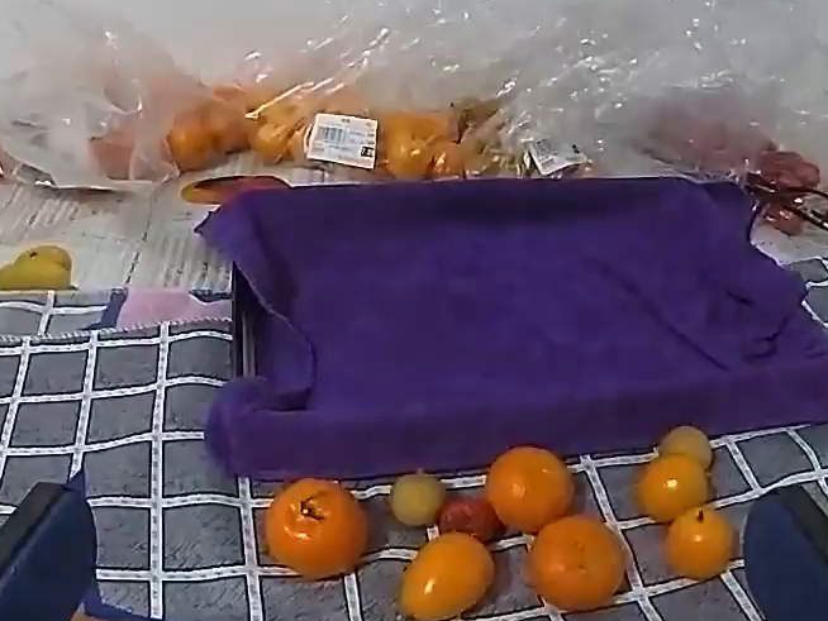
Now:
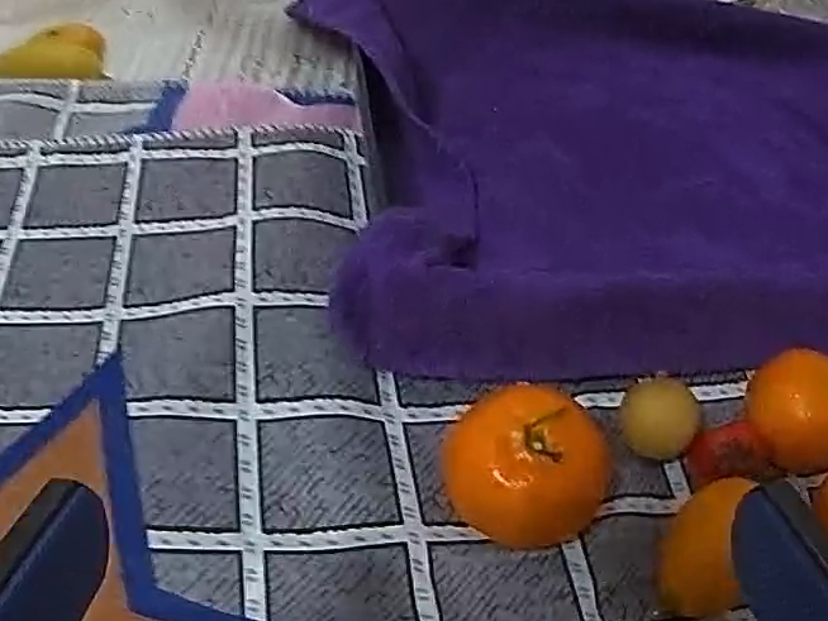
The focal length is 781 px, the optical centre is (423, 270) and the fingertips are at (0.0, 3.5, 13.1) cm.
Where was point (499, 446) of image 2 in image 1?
[287, 514]
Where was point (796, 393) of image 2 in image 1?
[514, 478]
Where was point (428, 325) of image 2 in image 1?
[266, 448]
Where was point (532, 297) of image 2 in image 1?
[343, 426]
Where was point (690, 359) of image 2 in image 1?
[447, 461]
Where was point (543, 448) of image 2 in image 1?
[311, 513]
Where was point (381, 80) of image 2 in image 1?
[248, 286]
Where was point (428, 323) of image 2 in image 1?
[265, 446]
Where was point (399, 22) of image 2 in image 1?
[270, 236]
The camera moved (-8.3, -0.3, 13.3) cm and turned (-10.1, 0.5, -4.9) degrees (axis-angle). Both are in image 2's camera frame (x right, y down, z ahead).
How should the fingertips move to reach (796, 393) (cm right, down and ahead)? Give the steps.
Same point in image 1: (514, 478)
Lens distortion: too large to triangulate
Depth ≈ 21.6 cm
Right of the camera ≈ 11.4 cm
Down from the camera ≈ 3.7 cm
From the fingertips = (right, down, depth) - fingertips = (11.4, 3.7, 21.6) - (0.0, 3.5, 13.1) = (11.4, 0.2, 8.5) cm
If I closed now, would that point be between the fingertips? no
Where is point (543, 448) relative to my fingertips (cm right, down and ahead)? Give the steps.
Same point in image 1: (311, 513)
Lens distortion: small
With the camera's turn undone = (311, 513) rotated by (10.1, -0.5, 4.9) degrees = (294, 359)
Shift in x = 294 - 543 = -249 px
Pixels from centre = 294 - 423 = -129 px
Depth = (focal length · move right - pixels from centre · move ahead) / shift = (781 · (-8.3) - (-129) · 13.3) / (-249) = (-6482.3 - (-1715.7)) / (-249) = -4766.6 / (-249) = 19.1 cm
Right of the camera ≈ 3.0 cm
Down from the camera ≈ 4.5 cm
From the fingertips = (right, down, depth) - fingertips = (3.0, 4.5, 19.1) - (0.0, 3.5, 13.1) = (3.0, 1.0, 6.0) cm
If I closed now, would that point be between the fingertips? no
